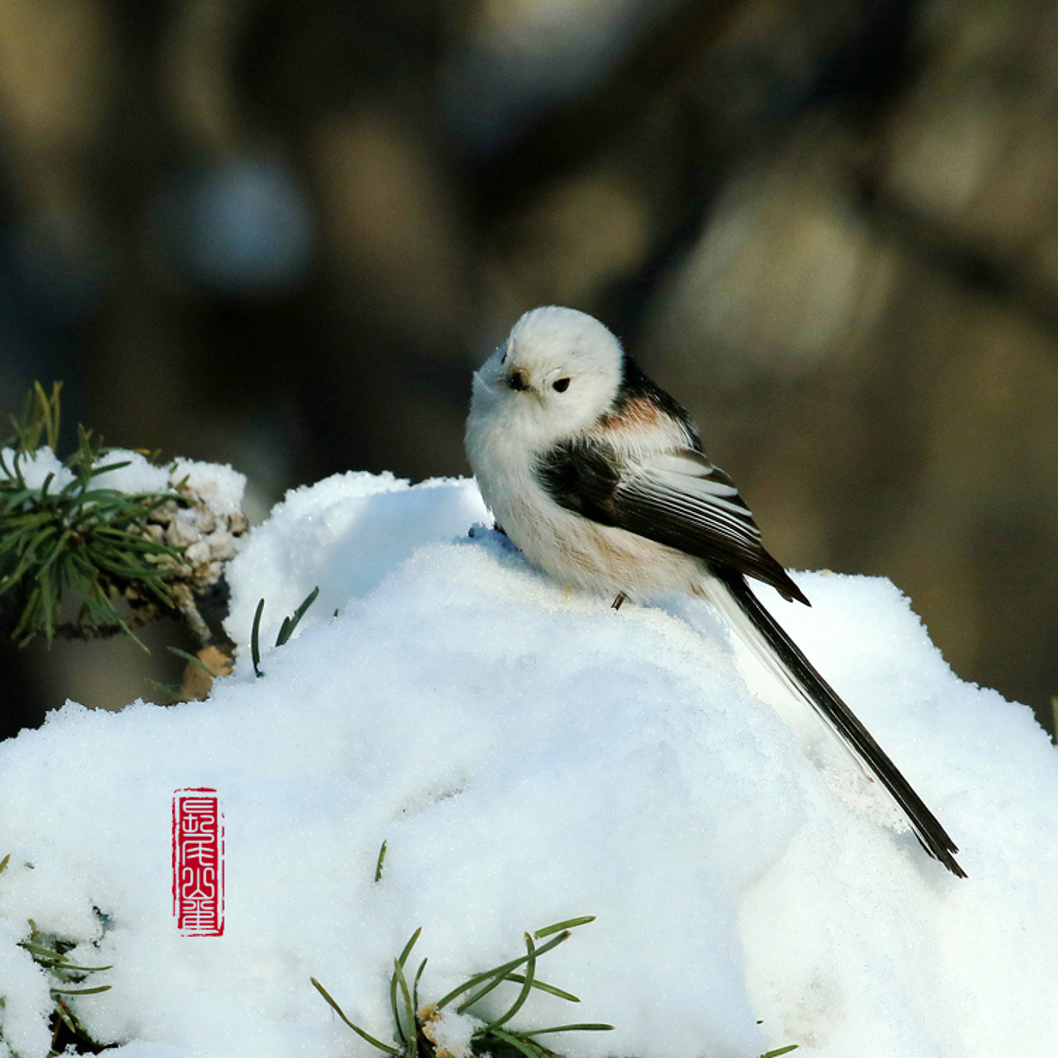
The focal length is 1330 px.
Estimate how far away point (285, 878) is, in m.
0.181
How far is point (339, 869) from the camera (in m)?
0.183
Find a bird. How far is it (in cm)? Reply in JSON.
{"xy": [639, 508], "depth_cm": 25.4}
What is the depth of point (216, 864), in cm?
17.9
